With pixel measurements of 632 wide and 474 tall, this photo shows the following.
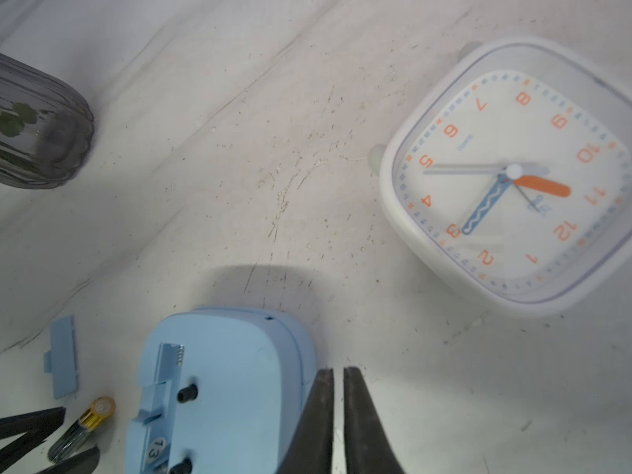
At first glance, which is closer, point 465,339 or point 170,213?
point 465,339

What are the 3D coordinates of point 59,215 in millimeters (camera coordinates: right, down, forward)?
(-244, -19, 273)

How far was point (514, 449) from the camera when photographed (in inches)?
4.48

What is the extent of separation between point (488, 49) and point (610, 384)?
140 mm

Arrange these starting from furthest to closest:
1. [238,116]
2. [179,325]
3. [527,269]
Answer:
[238,116]
[179,325]
[527,269]

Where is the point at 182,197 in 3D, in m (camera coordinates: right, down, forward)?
(-0.104, -0.029, 0.217)

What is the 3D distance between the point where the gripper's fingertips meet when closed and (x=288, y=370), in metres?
0.041

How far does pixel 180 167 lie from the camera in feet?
0.734

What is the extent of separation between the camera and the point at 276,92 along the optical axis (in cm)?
20.1

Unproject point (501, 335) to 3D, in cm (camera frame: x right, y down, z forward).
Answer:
(9.0, 4.4, 12.2)

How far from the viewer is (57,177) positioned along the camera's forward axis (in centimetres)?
26.9

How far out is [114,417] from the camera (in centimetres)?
20.3

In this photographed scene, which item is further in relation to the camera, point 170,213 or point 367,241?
point 170,213

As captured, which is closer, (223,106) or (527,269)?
(527,269)

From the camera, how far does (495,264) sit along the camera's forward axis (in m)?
0.103

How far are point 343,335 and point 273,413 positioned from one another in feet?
0.167

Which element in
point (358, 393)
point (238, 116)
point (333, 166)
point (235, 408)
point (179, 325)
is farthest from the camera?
point (238, 116)

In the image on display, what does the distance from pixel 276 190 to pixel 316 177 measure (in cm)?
3.0

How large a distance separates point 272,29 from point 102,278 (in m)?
0.235

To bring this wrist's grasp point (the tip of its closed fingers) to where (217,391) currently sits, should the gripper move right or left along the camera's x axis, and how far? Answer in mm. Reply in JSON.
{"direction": "left", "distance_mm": 54}

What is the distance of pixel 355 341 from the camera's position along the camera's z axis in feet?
0.486

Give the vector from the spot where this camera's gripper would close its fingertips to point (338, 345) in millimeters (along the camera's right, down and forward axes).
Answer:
(5, 8, 55)

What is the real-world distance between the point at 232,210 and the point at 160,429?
0.123m

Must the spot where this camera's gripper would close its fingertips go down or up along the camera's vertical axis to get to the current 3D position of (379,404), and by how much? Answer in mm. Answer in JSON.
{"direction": "down", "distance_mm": 33}

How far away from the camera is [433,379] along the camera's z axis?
0.130m

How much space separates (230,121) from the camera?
8.38 inches

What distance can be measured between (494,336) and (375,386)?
6.4cm
